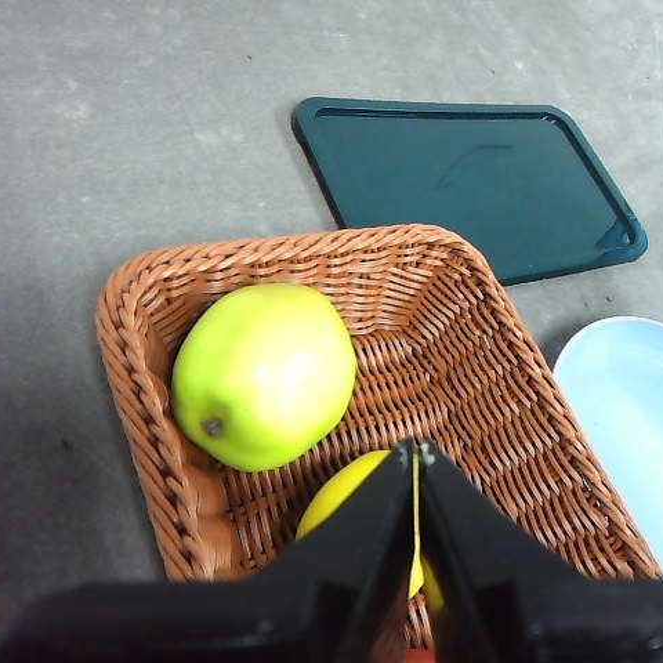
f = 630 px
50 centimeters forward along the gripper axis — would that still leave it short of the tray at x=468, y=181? no
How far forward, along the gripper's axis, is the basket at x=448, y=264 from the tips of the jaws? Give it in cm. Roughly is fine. Roughly 22 centimeters.
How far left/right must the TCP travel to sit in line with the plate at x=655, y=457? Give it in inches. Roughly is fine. Looks like 6 inches to the right.
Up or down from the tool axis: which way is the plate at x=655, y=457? Shift down.
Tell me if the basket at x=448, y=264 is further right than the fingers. yes
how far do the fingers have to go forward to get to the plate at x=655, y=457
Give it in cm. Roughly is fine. 24 centimeters from the fingertips.
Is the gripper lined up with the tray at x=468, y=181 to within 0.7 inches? no
